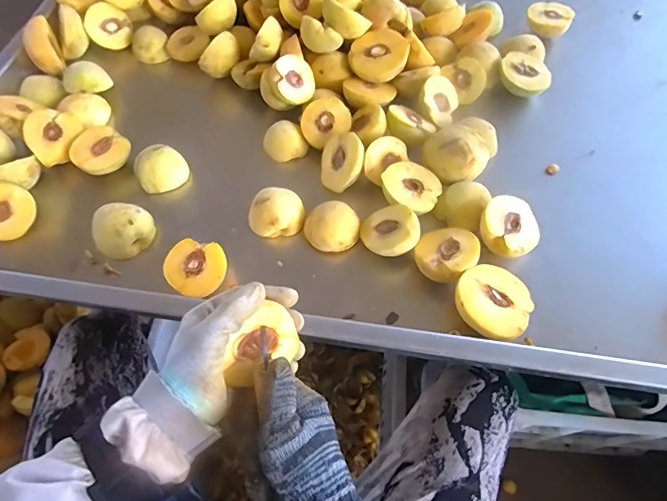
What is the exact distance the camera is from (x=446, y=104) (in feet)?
1.96

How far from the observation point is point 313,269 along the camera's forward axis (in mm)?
500

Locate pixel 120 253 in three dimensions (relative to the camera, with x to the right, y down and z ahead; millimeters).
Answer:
(-246, 3, 495)

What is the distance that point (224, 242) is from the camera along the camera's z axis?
51.5 centimetres

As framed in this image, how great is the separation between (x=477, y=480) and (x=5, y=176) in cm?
61.2

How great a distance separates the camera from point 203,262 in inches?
18.44

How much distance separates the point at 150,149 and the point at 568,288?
0.53m

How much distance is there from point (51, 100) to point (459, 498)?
71.9 cm

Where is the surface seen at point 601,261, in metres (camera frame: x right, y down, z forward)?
(0.317, 0.013, 0.507)

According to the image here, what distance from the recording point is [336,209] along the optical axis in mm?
495

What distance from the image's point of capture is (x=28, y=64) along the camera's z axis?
62.6 cm

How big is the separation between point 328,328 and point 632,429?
1.502 feet

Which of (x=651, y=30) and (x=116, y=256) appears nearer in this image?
(x=116, y=256)

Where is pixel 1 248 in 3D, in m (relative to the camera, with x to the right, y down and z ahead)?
(-0.422, -0.003, 0.546)

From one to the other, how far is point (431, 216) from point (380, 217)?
7.2cm

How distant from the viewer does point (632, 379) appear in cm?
37.6

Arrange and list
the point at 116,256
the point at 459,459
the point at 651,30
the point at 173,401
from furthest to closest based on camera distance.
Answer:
the point at 651,30, the point at 116,256, the point at 459,459, the point at 173,401

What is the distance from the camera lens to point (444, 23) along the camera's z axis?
66.1 centimetres

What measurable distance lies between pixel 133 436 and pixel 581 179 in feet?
1.90

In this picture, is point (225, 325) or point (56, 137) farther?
point (56, 137)

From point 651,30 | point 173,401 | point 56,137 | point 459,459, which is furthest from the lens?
point 651,30

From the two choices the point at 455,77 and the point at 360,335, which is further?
the point at 455,77

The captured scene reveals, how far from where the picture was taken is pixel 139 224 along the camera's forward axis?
498 millimetres
